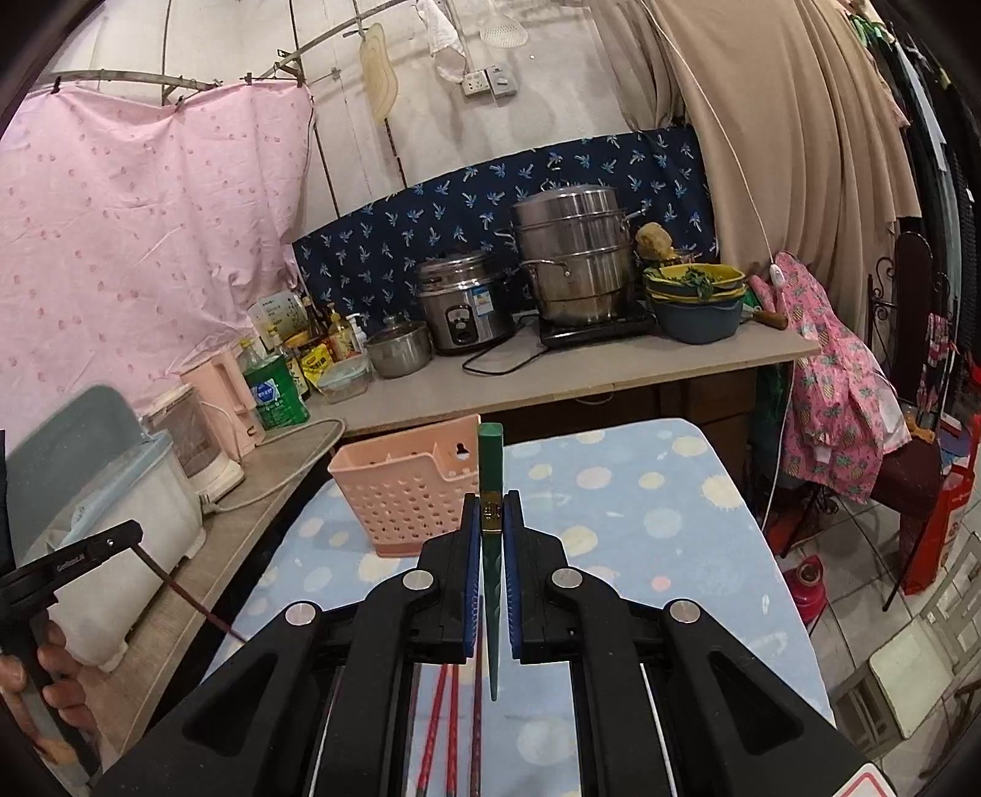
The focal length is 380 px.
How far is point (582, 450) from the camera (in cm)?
56.9
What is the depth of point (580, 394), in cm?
69.7
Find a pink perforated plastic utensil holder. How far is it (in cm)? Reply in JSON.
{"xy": [403, 482], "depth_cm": 41.1}
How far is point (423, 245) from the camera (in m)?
1.156
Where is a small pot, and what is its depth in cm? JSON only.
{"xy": [400, 350], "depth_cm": 98.3}
